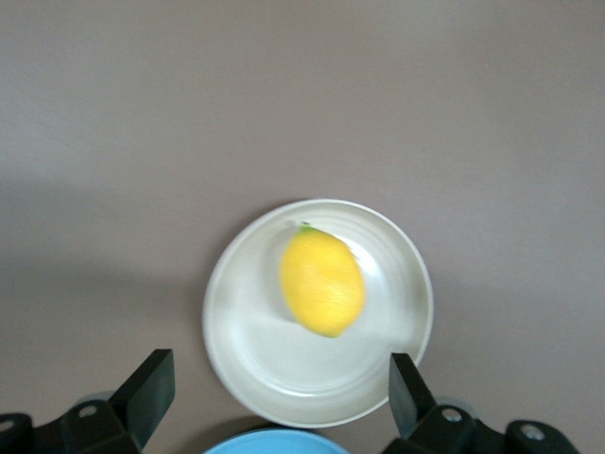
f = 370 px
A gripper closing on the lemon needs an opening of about 6.7 cm.
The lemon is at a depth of 25.7 cm.
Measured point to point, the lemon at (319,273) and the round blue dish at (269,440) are 15.1 cm apart.
